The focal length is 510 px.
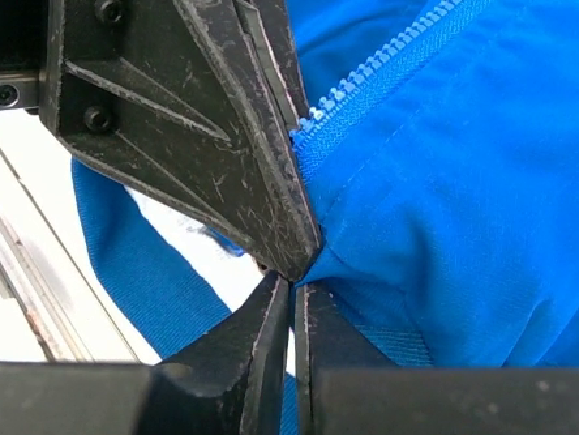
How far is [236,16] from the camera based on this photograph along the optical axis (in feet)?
0.40

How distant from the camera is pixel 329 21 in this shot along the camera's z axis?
265mm

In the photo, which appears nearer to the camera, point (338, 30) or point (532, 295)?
point (532, 295)

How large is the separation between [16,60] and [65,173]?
22.0cm

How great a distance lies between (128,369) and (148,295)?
0.24 metres

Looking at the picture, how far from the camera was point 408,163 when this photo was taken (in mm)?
127

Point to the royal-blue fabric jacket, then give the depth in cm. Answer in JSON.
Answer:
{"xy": [524, 123], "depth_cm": 13.8}

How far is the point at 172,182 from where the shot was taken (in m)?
0.14

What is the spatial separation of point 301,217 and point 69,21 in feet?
0.25

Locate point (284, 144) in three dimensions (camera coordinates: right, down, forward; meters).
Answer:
(-0.001, -0.017, 0.122)

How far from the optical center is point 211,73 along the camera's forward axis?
0.402 ft

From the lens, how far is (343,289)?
127 mm

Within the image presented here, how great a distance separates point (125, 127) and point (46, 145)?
0.828ft

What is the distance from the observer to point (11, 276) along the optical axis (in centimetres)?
33.0

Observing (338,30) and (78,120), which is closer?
(78,120)

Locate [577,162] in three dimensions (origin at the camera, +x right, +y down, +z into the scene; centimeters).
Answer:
(8.3, -1.6, 14.3)

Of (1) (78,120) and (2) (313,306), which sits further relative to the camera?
(1) (78,120)

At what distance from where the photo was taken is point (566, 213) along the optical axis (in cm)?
14.2
